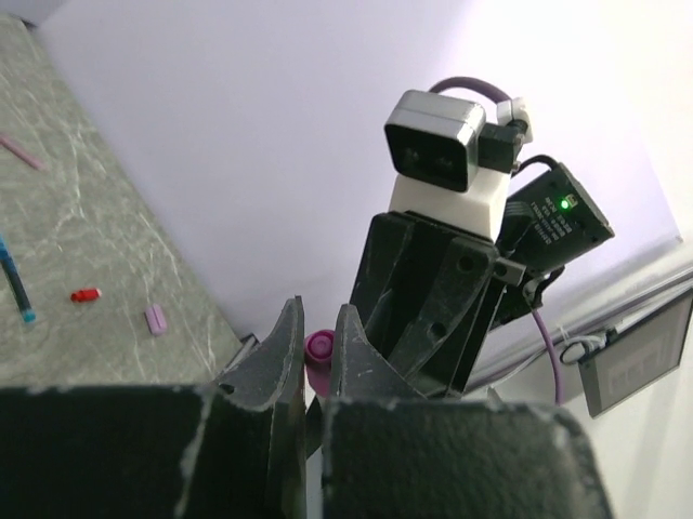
Tell me the distance from the viewpoint to the red cap located at 86,295. (Unit: centimeters) Reply in plain English.
Answer:
Estimated at 52.3 centimeters.
Tell me the distance from the viewpoint to the spot at 409,247. (Unit: centimeters) Reply in plain English.
Answer:
Estimated at 21.1 centimeters.
Tell me the distance from the viewpoint to the blue pen located at 16,283. (Unit: centimeters) Reply in plain English.
Answer:
Estimated at 45.1 centimeters.
Tell me the distance from the viewpoint to the lilac cap located at 157,318. (Unit: centimeters) Reply in plain English.
Answer:
Estimated at 62.0 centimeters.
Tell me the distance from the viewpoint to the spot at 156,72. (Unit: centimeters) Reply in plain English.
Answer:
Estimated at 78.6 centimeters.
Tell me the distance from the viewpoint to the spot at 394,197. (Unit: centimeters) Reply in plain English.
Answer:
Estimated at 22.9 centimeters.
